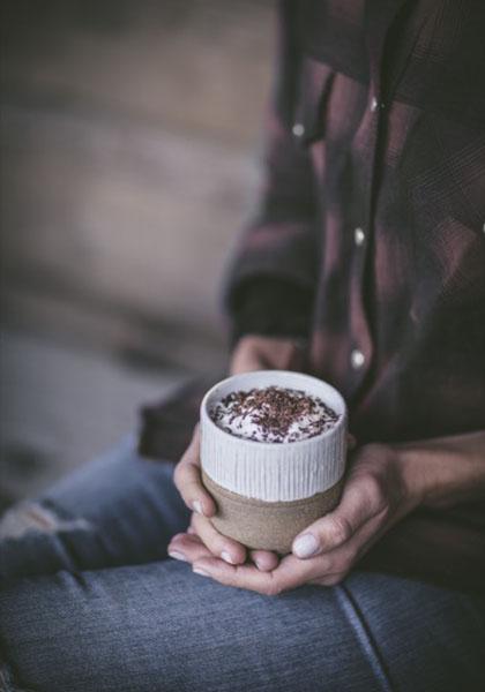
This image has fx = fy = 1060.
Prompt: what length is the hot chocolate
Response: about 0.076 meters

Prompt: Tell me the distance from the viewpoint to the hot chocolate.
Response: about 0.625 meters

